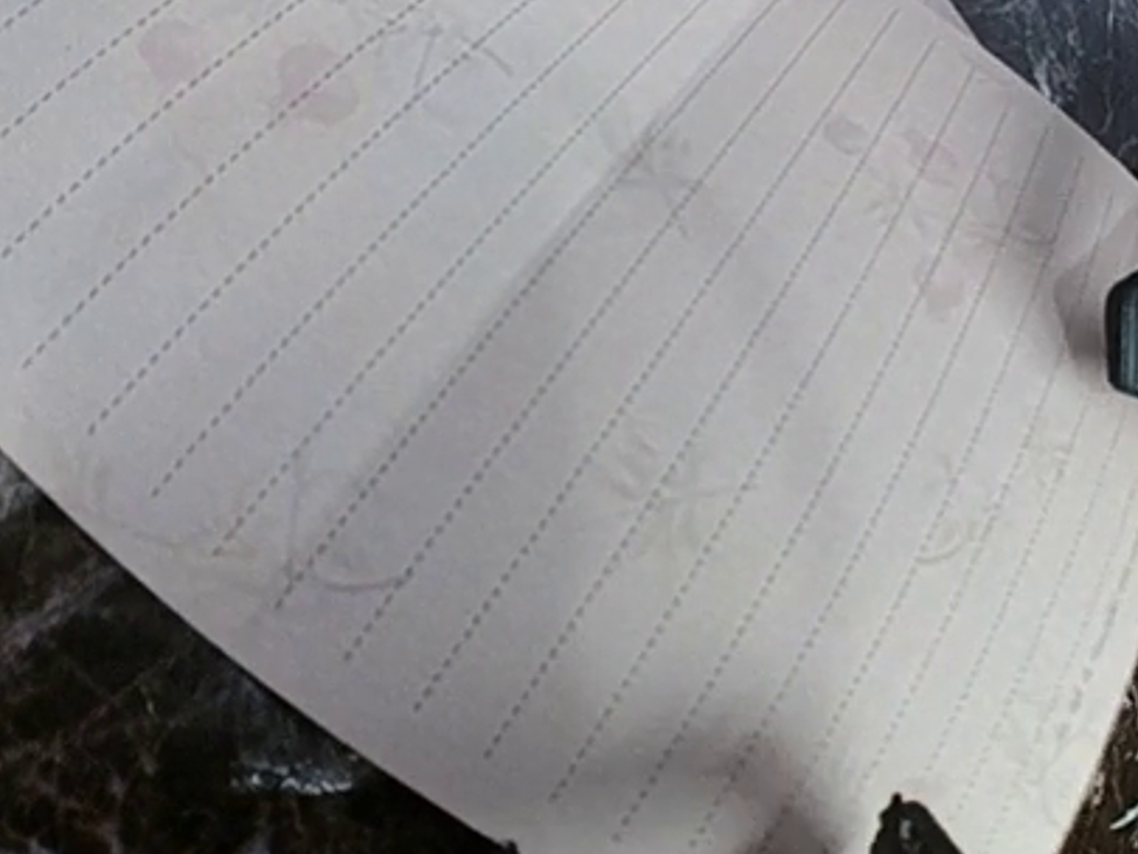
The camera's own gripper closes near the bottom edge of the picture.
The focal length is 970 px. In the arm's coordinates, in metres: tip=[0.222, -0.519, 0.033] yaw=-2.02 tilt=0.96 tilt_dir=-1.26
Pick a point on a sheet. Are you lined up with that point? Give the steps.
Sheet: at (467, 212)
Going straight down, the gripper lands at: (633, 829)
Error right in the image: about -0.020 m
Error up in the image: about 0.069 m
Image right, in the arm's axes = (cos(yaw), sin(yaw)) = (cos(-2.02), sin(-2.02)) = (-0.434, -0.901)
Image up, in the arm's axes = (-sin(yaw), cos(yaw)) = (0.901, -0.434)
Move = error right * image right + error up * image up = -0.020 * (-0.434, -0.901) + 0.069 * (0.901, -0.434) = (0.071, -0.012) m
Goal = tip + move = (0.222, -0.519) + (0.071, -0.012) = (0.293, -0.531) m
Distance to move = sqrt(0.071^2 + (-0.012)^2) = 0.072 m
Lined up (within 0.02 m)? 0.072 >= 0.02, so no
